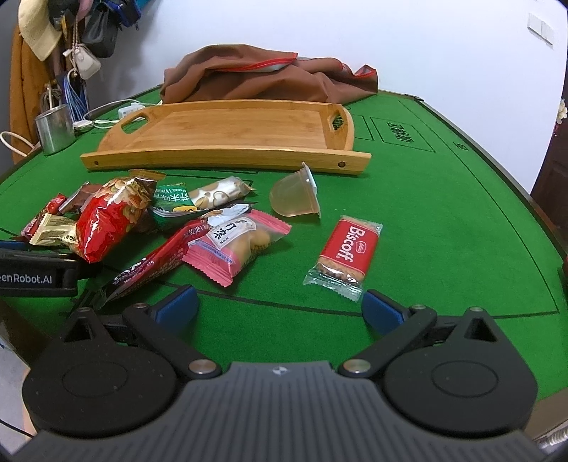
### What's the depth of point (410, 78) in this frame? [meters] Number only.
0.767

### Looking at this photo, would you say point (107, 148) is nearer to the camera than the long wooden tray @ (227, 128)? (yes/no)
yes

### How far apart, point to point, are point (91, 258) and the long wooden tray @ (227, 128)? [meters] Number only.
0.299

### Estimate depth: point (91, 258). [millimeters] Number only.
144

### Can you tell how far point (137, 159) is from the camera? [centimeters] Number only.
28.9

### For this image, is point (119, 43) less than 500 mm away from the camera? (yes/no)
no

